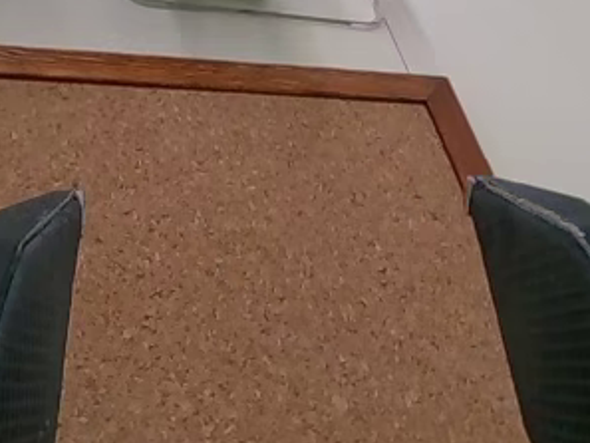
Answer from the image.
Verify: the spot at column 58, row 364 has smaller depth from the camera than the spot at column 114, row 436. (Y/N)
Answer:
Y
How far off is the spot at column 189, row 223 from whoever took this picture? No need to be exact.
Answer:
318 mm
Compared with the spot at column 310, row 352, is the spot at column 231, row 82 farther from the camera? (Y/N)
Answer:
Y
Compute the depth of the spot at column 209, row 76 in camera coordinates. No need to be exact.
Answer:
369 mm
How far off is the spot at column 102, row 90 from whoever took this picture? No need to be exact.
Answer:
345 mm
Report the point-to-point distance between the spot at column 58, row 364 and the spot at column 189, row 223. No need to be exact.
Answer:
231 mm
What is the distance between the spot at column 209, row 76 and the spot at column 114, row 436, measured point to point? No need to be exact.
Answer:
178 mm
